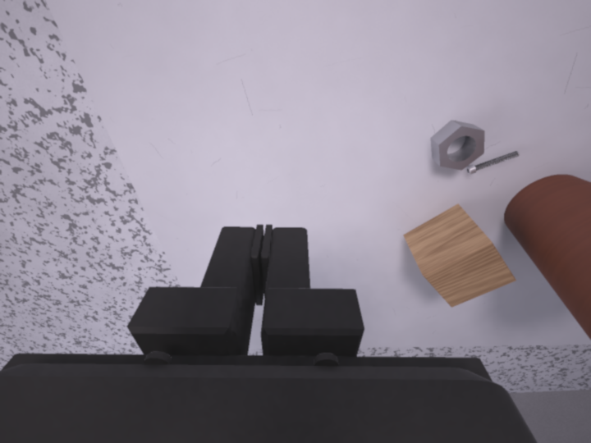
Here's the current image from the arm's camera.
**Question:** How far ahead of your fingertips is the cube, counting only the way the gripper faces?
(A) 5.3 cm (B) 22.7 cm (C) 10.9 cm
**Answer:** A

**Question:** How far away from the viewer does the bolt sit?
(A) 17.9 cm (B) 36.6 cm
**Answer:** A

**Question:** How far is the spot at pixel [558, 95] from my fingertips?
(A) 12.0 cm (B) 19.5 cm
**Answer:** B

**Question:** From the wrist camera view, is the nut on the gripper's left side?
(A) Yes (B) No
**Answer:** B

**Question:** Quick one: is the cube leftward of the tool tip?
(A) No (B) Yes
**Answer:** A

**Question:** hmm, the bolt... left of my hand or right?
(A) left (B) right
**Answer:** B

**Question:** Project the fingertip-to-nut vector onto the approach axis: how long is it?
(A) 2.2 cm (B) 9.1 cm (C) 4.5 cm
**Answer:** B

